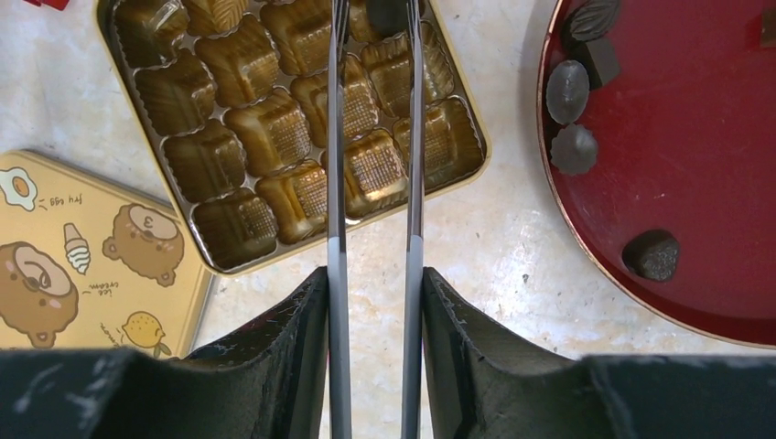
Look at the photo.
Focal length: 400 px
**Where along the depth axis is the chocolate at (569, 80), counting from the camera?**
I'd say 23.3 cm.

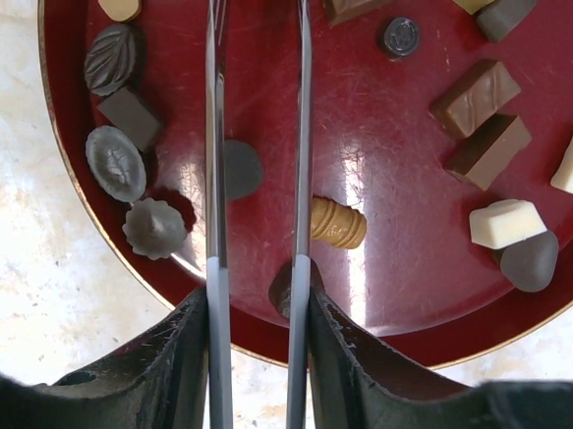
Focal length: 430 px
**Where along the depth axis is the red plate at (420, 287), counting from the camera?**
I'd say 23.7 cm.

